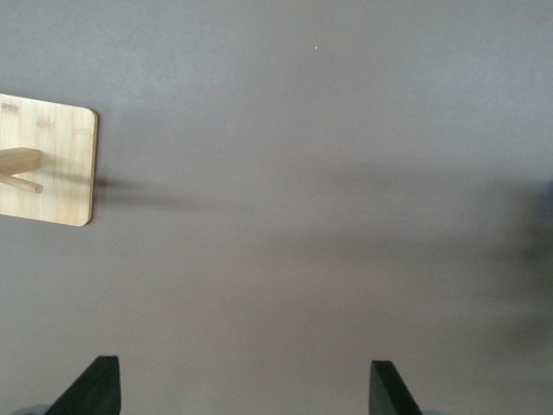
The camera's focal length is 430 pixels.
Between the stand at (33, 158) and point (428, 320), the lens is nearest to the stand at (33, 158).
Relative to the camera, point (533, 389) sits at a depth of 66.8 centimeters.
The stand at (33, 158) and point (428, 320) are 59.8 centimeters apart.
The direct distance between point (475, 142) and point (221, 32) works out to 37.0 centimeters.
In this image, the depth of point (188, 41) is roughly 54.6 centimeters.
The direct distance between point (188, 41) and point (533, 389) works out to 73.6 centimeters.
